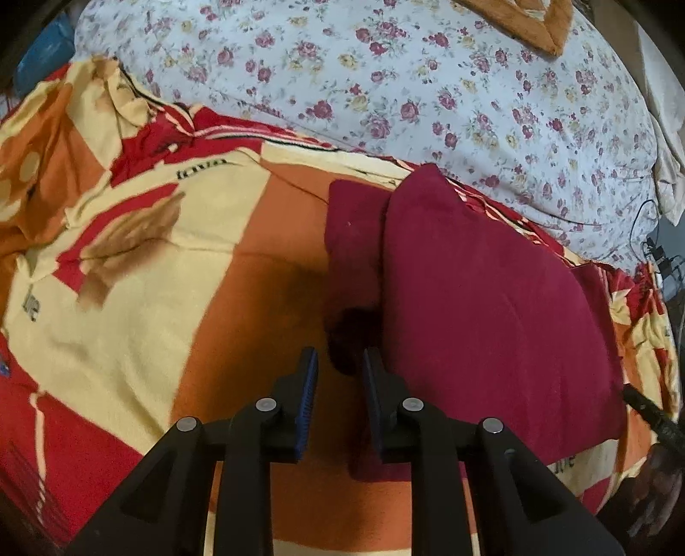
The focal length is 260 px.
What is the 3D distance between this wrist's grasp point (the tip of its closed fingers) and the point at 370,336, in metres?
0.019

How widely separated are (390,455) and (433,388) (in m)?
0.056

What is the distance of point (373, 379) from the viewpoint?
0.093 meters

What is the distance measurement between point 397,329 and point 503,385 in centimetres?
7.4

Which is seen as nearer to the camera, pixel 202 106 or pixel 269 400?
pixel 269 400

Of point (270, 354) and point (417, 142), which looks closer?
point (270, 354)

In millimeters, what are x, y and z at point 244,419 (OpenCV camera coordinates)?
(-29, 40, 68)

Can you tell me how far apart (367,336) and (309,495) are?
0.093 m

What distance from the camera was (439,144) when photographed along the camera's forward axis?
303 millimetres

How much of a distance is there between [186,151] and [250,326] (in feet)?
0.807

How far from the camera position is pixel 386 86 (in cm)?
26.3

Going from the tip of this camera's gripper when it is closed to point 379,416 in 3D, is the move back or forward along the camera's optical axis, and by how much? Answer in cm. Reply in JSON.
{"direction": "back", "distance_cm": 5.5}

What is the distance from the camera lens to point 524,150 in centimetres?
29.8

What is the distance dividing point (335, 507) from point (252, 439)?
8.5cm

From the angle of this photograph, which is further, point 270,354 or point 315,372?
point 270,354

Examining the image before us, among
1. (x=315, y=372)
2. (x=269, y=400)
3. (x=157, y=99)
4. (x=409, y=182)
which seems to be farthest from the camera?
(x=157, y=99)

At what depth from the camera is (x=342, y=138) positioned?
0.998 feet

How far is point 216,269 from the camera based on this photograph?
157 mm

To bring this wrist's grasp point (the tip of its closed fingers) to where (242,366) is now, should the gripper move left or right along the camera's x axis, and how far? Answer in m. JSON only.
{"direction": "left", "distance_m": 0.054}

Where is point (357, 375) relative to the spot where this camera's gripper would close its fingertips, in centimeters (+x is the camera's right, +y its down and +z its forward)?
(0.9, 1.5, 1.1)

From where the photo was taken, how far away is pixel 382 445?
0.067 meters

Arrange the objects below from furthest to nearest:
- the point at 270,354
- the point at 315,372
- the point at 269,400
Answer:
1. the point at 270,354
2. the point at 315,372
3. the point at 269,400

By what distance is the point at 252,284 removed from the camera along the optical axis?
6.29 inches

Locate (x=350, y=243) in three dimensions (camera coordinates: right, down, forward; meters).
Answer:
(0.005, -0.028, 0.170)

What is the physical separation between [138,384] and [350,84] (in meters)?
0.367

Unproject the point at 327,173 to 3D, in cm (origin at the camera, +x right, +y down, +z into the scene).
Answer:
(-1.6, -12.3, 26.7)

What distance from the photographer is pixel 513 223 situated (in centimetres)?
33.5
